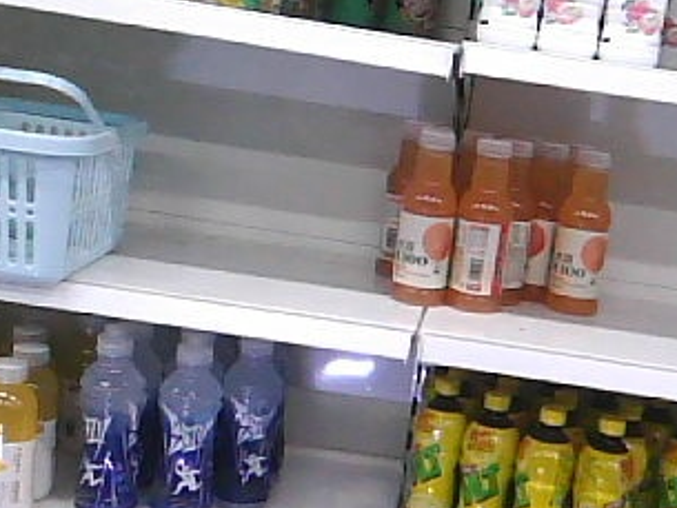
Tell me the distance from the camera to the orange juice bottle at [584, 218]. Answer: 128.9 centimeters
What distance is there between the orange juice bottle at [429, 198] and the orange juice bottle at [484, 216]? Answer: 6.4 centimeters
